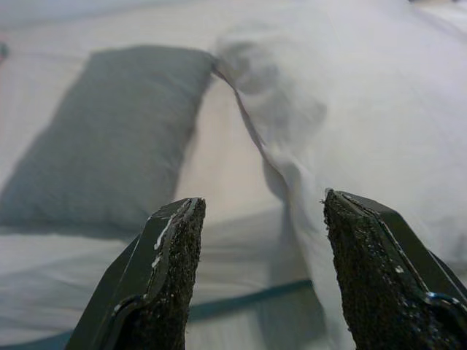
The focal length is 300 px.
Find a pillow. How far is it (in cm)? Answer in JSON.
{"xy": [106, 160], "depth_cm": 39.7}
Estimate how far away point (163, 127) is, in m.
0.432
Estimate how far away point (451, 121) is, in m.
0.337
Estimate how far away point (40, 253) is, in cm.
44.9
